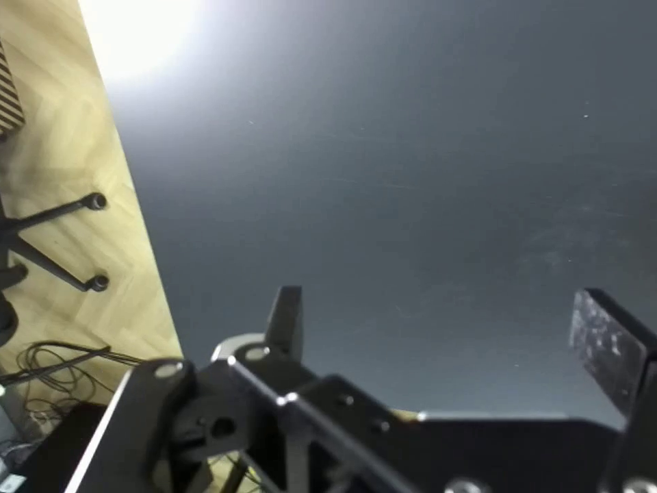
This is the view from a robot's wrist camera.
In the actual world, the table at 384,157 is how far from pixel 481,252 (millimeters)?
The segment joining the table at 384,157 and pixel 481,252 has a length of 170 mm.
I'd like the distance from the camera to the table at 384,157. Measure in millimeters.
The range from the camera to the table at 384,157 is 599 mm.
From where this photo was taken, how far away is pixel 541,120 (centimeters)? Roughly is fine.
Pixel 541,120 is at a depth of 53 cm.
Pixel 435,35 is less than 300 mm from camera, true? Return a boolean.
false
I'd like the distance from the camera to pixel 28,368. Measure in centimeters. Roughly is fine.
In this image, the depth of pixel 28,368 is roughly 249 cm.
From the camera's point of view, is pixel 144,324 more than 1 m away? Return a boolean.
true
